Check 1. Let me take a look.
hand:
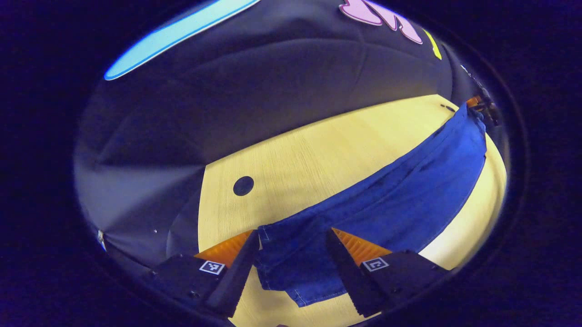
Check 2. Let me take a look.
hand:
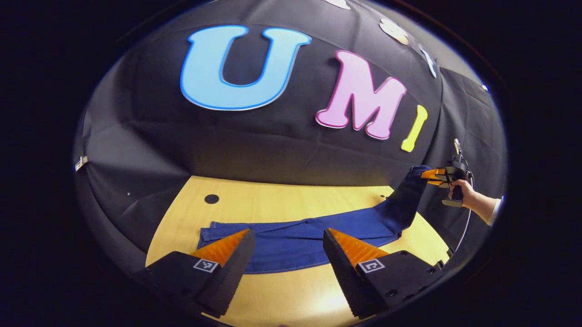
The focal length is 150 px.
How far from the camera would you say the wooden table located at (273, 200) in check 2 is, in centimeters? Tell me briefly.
49.5 centimetres from the camera.
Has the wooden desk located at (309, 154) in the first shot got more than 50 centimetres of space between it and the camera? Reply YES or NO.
NO.
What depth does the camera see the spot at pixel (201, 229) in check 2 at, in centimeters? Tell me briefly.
Looks like 29.9 centimetres.
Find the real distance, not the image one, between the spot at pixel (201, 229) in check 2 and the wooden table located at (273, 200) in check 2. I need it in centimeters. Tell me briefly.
Around 26.8 centimetres.
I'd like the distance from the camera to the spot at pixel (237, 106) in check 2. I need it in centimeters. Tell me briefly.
About 32.7 centimetres.
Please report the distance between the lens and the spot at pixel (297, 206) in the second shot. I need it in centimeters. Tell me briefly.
48.7 centimetres.
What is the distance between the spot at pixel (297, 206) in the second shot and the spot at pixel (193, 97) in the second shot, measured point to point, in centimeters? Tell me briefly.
About 50.7 centimetres.
